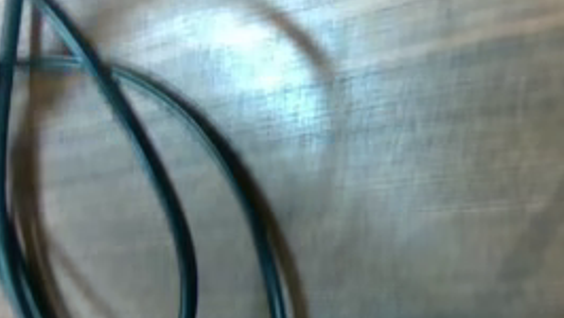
1. What's the as-the-crow-flies distance from the spot at pixel (x=45, y=266) to the spot at pixel (x=32, y=1)? In cm, please.
7.2
2. is the camera less than 9 cm away from the spot at pixel (x=414, y=96)
no
3. What distance is the spot at pixel (x=427, y=251) from the camera at? In cm, please.
13.9
